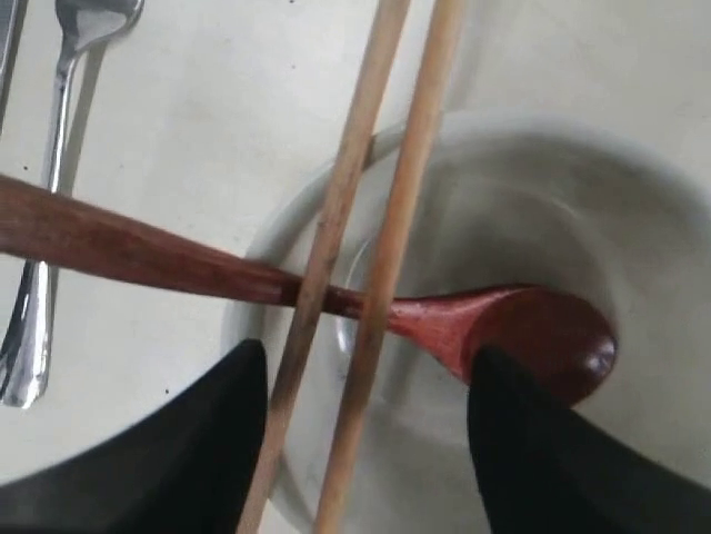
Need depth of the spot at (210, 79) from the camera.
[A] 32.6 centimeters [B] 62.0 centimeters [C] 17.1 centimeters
[C]
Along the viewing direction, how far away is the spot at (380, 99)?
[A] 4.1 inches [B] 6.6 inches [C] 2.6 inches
[B]
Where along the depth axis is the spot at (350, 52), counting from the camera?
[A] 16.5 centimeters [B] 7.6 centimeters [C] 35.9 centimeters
[A]
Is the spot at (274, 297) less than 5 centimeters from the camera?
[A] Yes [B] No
[B]
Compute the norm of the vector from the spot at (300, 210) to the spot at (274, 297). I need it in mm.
21 millimeters
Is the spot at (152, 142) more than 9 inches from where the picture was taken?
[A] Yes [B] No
[B]
